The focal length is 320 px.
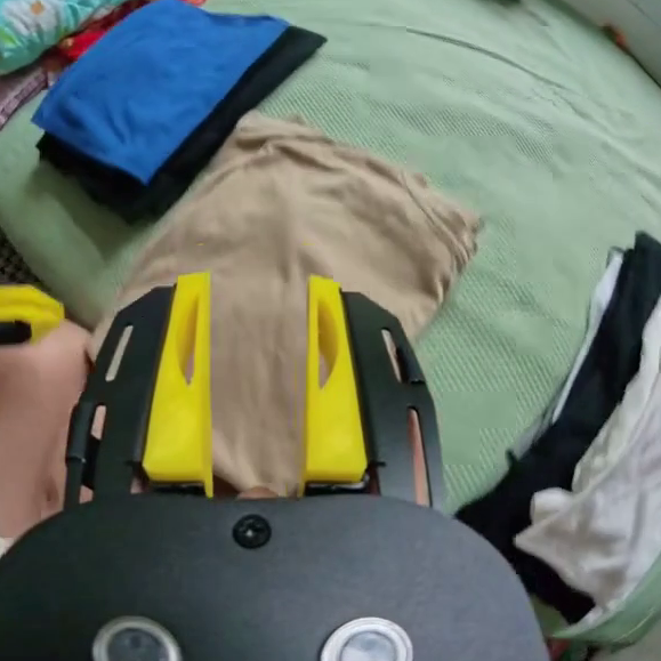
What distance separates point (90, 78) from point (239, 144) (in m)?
0.258

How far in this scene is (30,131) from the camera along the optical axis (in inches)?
13.64

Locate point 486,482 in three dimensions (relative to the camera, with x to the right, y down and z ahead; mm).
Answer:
(173, 164, 312)

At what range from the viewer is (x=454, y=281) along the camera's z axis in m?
0.344

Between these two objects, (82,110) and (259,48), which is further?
(259,48)

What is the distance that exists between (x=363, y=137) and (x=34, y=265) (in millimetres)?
558

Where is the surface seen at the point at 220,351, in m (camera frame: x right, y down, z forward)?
(-0.111, 0.023, 0.312)

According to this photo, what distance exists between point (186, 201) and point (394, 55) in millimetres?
452

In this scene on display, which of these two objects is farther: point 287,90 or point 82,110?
point 287,90

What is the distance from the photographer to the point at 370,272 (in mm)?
344

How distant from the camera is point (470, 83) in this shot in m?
0.433

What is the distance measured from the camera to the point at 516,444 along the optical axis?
32.2 centimetres

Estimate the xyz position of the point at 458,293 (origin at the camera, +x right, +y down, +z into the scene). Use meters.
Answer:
(0.147, -0.038, 0.354)

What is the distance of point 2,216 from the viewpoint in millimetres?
348

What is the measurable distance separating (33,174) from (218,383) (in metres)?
0.506

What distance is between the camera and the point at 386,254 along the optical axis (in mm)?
339

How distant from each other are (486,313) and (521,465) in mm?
167

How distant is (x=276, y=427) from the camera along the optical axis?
1.033 ft

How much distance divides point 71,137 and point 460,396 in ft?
1.924

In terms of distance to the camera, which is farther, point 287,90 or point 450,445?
point 287,90

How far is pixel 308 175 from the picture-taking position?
0.344 metres
